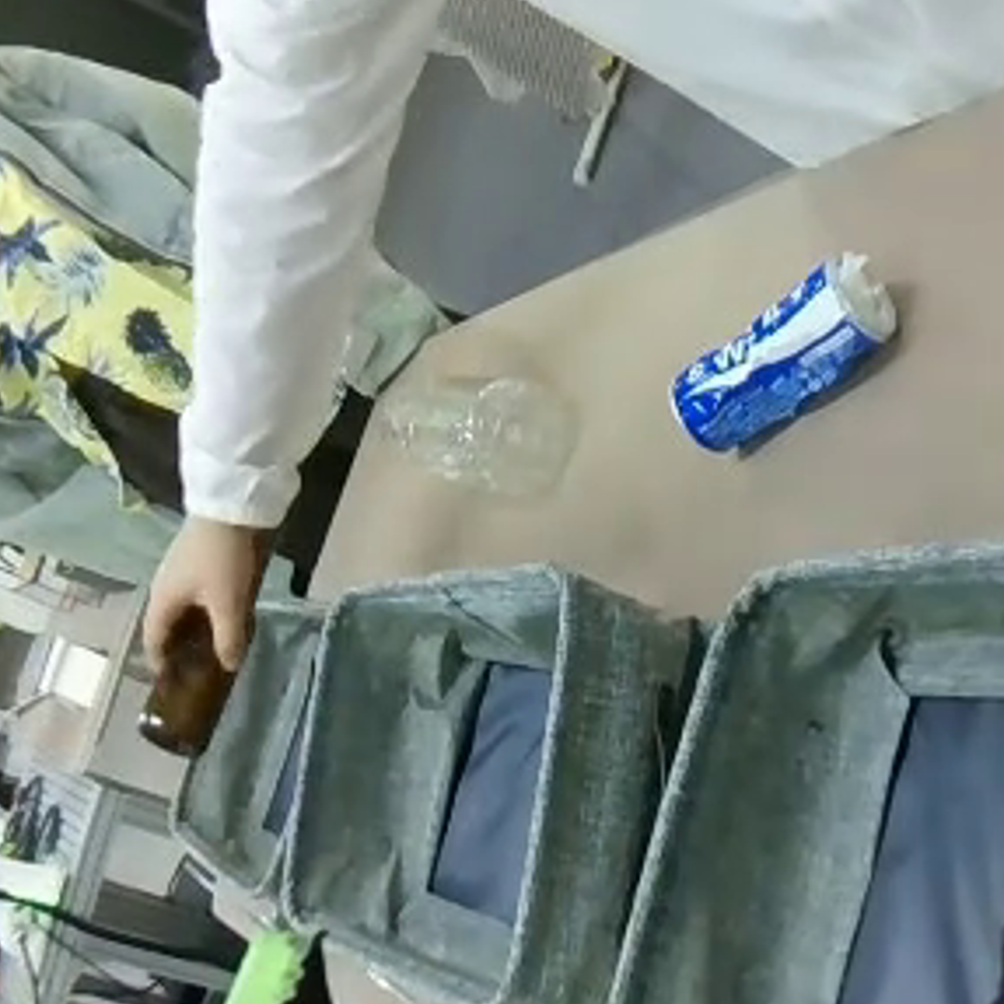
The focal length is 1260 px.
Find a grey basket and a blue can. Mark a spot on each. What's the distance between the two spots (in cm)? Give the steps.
Grey basket: pixel (411, 648), depth ≈ 82.8 cm
Blue can: pixel (830, 323), depth ≈ 61.3 cm
Gap across the image ≈ 30.1 cm
Depth gap = 82.8 − 61.3 = 21.5 cm
Distance = √(gap across the image² + depth gap²) = √(30.1² + 21.5²) = 37.0 cm
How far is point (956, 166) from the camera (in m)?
0.644
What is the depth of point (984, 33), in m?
0.590
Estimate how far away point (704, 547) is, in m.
0.710
